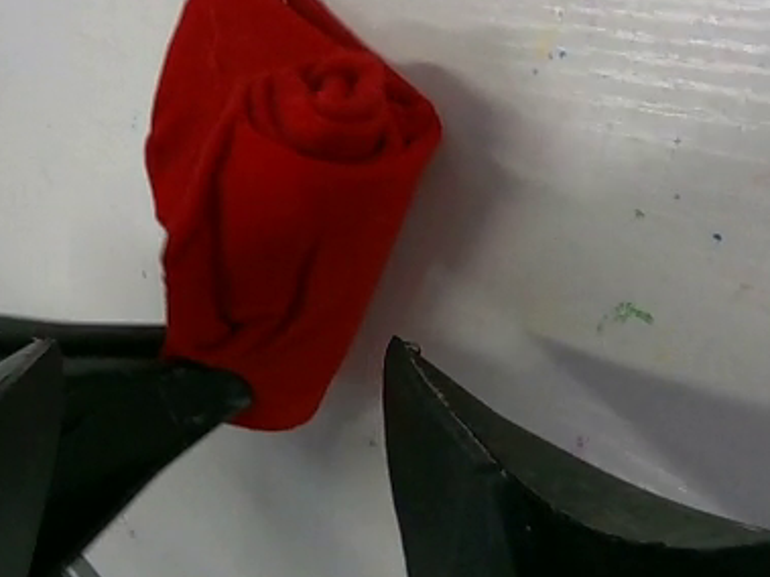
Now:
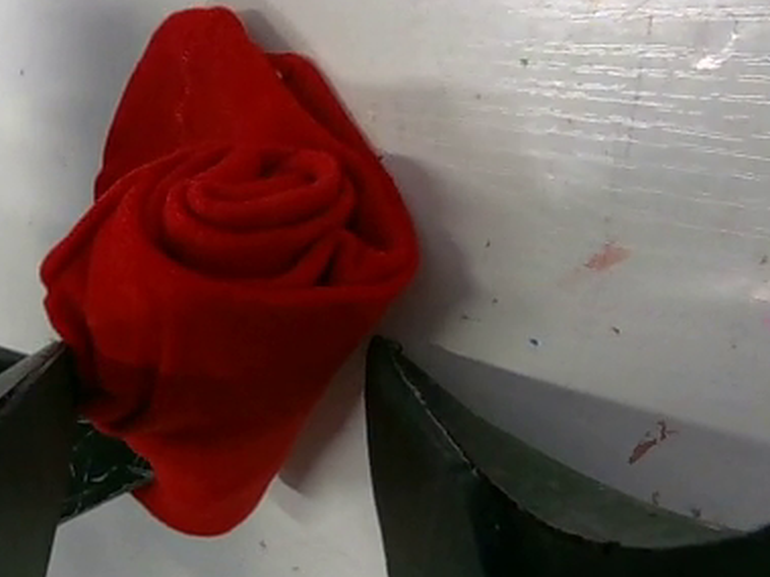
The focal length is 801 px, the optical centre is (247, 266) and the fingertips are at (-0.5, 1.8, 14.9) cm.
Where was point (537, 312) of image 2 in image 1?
[725, 207]
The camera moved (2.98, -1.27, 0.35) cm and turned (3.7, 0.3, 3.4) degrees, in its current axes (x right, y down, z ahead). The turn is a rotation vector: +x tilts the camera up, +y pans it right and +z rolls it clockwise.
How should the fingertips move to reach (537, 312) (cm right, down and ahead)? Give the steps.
Same point in image 1: (725, 207)
Lens distortion: small
With the camera's turn undone = (725, 207) rotated by (-3.7, -0.3, -3.4) degrees = (715, 231)
Disparity in x = 715 - 537 = 178 px
Pixels from centre = 715 - 247 = 468 px
Depth = (focal length * move right - pixels from centre * move ahead) / disparity = (801 * 2.98 - 468 * 0.35) / 178 = (2386.98 - 163.8) / 178 = 2223.18 / 178 = 12.5 cm
Right of the camera = (x - centre x) * depth / focal length = (537 - 247) * 12.5 / 801 = 4.5 cm
Down from the camera = (y - centre y) * depth / focal length = (312 - 266) * 12.5 / 801 = 0.7 cm
Offset = (right, down, depth) - fingertips = (4.5, 0.7, 12.5) - (-0.5, 1.8, 14.9) = (5.0, -1.1, -2.4) cm
Between the fingers? no
